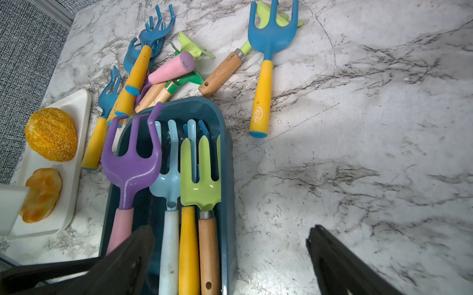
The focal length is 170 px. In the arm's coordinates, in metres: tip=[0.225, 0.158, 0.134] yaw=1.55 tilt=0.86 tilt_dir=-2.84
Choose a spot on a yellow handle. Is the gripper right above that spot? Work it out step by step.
Yellow handle: pixel (261, 103)
Going straight down, the gripper lands at: (266, 220)
Gap right in the picture ≈ 0.008 m (measured parallel to the ground, though from here the point appears left of the landing spot)
Gap up in the picture ≈ 0.136 m
Picture right, in the arm's axes = (cos(yaw), sin(yaw)) = (cos(1.55), sin(1.55)) = (0.021, 1.000)
Picture up, in the arm's axes = (-sin(yaw), cos(yaw)) = (-1.000, 0.021)
Move = gap right × picture right + gap up × picture up = 0.008 × (0.021, 1.000) + 0.136 × (-1.000, 0.021) = (-0.136, 0.011) m
Goal = tip + move = (0.225, 0.158) + (-0.136, 0.011) = (0.089, 0.169) m
Distance to move = √((-0.136)² + 0.011²) = 0.136 m
Lined up (within 0.02 m)? 0.136 ≥ 0.02, so no
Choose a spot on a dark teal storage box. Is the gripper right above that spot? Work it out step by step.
Dark teal storage box: pixel (196, 108)
Going straight down, the gripper lands at: (266, 220)
Gap right in the picture ≈ -0.075 m
Gap up in the picture ≈ 0.131 m
Picture right, in the arm's axes = (cos(yaw), sin(yaw)) = (cos(1.55), sin(1.55)) = (0.021, 1.000)
Picture up, in the arm's axes = (-sin(yaw), cos(yaw)) = (-1.000, 0.021)
Move = gap right × picture right + gap up × picture up = -0.075 × (0.021, 1.000) + 0.131 × (-1.000, 0.021) = (-0.133, -0.072) m
Goal = tip + move = (0.225, 0.158) + (-0.133, -0.072) = (0.092, 0.086) m
Distance to move = √((-0.133)² + (-0.072)²) = 0.151 m
Lined up (within 0.02 m)? 0.151 ≥ 0.02, so no
